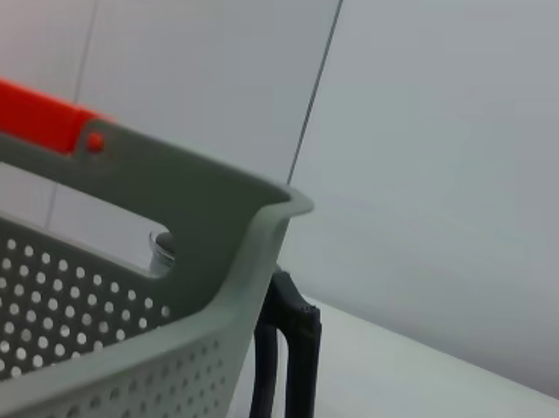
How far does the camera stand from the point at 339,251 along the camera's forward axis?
1.00 m

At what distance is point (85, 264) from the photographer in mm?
450

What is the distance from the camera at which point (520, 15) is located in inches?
35.40

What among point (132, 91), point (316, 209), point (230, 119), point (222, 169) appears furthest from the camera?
point (316, 209)

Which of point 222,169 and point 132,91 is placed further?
point 132,91

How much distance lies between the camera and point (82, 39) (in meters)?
0.66

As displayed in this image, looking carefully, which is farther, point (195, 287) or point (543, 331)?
point (543, 331)

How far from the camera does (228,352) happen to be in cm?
35.4

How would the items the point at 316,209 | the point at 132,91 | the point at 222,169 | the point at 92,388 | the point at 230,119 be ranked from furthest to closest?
1. the point at 316,209
2. the point at 230,119
3. the point at 132,91
4. the point at 222,169
5. the point at 92,388

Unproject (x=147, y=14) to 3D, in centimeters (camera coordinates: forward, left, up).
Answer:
(71.8, 10.0, 14.8)

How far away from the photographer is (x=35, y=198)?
645 mm

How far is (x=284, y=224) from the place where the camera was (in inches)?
13.77

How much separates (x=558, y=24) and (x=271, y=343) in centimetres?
50.0

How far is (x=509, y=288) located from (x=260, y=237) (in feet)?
2.11

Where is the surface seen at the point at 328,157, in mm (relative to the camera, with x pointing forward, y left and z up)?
(987, -53, 55)

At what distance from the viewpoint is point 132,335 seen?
0.44 metres

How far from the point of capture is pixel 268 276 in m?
0.37

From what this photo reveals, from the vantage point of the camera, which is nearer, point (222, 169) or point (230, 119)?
point (222, 169)

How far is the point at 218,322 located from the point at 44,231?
176 millimetres

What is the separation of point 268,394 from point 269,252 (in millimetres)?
237

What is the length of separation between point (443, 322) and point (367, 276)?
94 millimetres

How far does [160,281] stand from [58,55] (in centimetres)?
26.4

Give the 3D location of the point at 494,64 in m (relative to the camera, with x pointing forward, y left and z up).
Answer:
(0.911, -0.212, 0.143)
